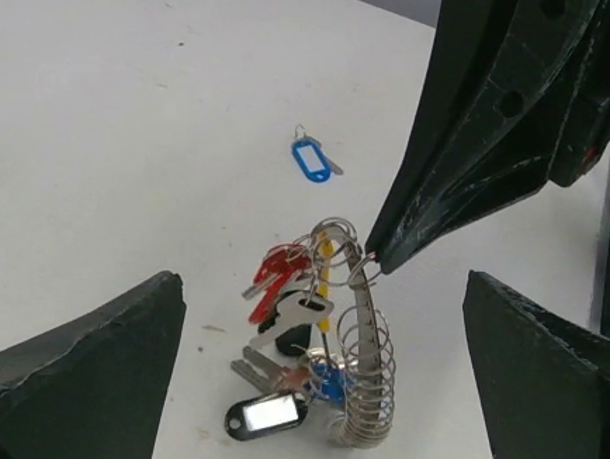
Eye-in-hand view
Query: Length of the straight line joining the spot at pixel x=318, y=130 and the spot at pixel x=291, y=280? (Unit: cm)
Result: 27.4 cm
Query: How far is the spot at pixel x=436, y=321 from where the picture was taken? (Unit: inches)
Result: 15.2 in
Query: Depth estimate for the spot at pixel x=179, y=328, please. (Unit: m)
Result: 0.148 m
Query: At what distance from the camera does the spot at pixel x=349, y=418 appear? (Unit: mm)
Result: 279 mm
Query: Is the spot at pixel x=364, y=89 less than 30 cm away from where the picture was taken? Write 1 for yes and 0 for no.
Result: 0
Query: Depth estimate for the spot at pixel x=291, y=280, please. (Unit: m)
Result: 0.258 m
